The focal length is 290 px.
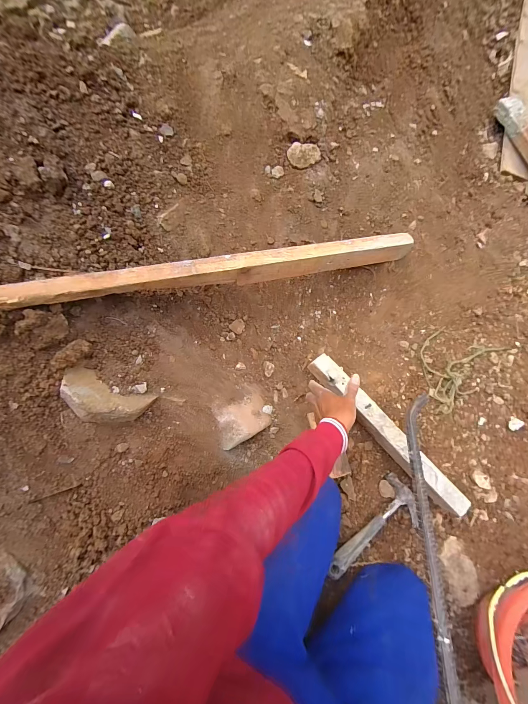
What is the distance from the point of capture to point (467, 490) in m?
0.661

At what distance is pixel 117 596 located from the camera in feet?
0.719

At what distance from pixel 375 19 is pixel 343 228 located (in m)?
0.609

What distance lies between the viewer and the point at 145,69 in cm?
62.9

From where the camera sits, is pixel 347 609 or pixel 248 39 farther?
pixel 248 39

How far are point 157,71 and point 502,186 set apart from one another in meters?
1.084

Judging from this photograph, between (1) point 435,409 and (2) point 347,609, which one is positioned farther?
(1) point 435,409

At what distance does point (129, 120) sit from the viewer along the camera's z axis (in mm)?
584

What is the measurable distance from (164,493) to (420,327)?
71.5 cm

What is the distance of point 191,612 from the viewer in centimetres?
21.8

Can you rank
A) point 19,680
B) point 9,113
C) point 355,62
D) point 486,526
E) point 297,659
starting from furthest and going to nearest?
1. point 355,62
2. point 486,526
3. point 9,113
4. point 297,659
5. point 19,680

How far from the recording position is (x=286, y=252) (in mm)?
576

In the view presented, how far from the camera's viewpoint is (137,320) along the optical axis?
552 mm

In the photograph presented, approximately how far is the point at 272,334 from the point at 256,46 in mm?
684

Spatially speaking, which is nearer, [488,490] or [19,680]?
[19,680]

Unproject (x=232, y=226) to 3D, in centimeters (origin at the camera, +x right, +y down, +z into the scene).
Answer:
(-6.9, -28.0, 63.5)

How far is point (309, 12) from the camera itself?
71.8 cm

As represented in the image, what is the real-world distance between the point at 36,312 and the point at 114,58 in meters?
0.623

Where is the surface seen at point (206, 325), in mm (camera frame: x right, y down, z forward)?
(-126, -58, 620)

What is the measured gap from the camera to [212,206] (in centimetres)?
62.5

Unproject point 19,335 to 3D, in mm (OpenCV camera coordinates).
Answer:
(-389, -26, 452)

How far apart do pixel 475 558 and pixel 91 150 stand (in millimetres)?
1149

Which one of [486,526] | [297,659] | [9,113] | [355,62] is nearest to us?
[297,659]
